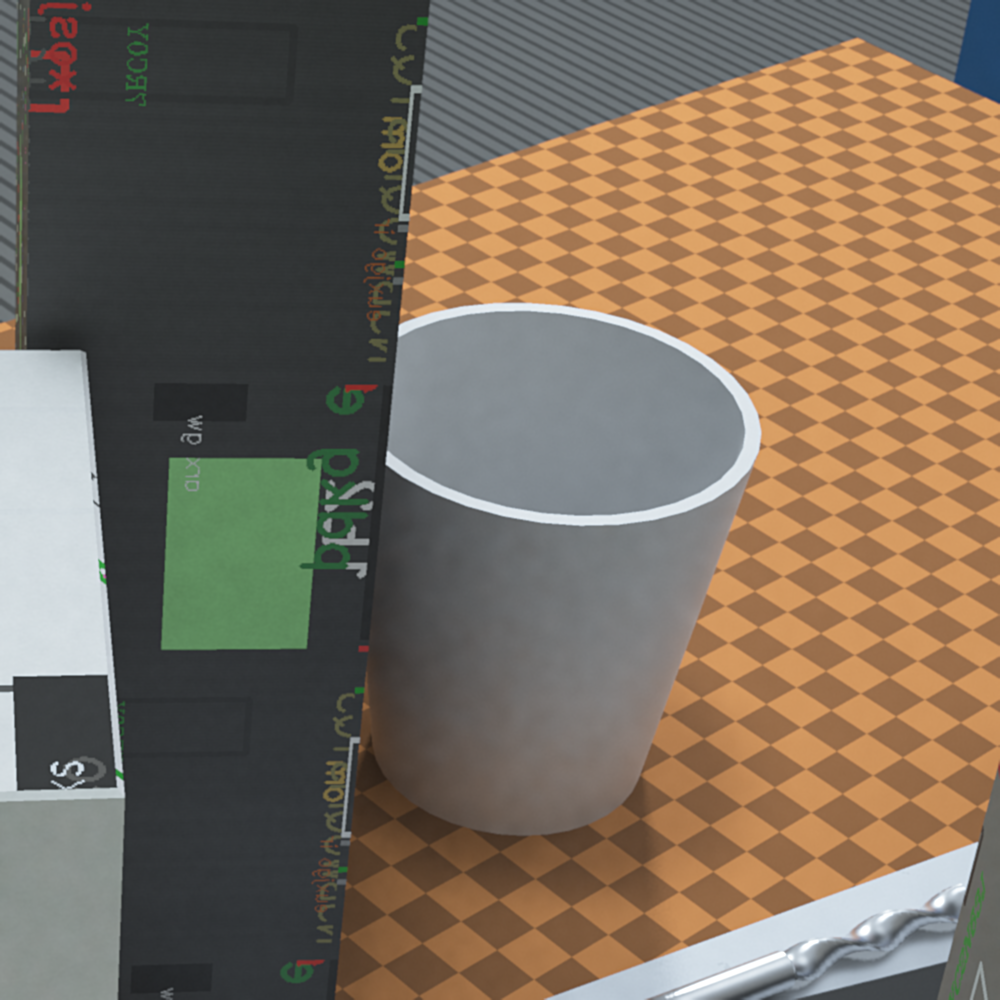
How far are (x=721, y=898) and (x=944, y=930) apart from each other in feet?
0.145

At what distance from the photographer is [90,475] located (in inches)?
14.25

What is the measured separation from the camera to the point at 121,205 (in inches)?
15.04

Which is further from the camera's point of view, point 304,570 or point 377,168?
point 304,570

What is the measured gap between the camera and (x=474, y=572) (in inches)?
19.80

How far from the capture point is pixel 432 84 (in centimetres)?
304.1

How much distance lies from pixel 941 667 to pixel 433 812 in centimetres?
13.1

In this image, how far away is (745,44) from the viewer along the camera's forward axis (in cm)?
322.6

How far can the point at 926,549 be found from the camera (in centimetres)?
65.2

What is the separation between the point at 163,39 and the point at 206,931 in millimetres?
164

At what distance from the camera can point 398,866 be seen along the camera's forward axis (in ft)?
1.759

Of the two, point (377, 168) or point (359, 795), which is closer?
point (377, 168)

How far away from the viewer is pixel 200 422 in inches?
15.90

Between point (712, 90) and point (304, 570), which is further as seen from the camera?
point (712, 90)

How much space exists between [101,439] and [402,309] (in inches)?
12.77

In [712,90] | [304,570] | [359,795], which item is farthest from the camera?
[712,90]

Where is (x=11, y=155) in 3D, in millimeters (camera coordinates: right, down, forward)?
(-502, -354, 2790)

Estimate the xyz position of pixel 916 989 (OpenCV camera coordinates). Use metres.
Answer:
(0.078, 0.091, 0.507)

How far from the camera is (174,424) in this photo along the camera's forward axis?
0.403 m

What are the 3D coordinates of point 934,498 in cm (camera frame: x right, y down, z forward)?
(10.7, 0.0, 67.1)

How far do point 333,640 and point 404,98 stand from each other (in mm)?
94

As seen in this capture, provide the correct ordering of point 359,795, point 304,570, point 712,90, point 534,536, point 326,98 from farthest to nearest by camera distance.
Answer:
point 712,90
point 359,795
point 534,536
point 304,570
point 326,98
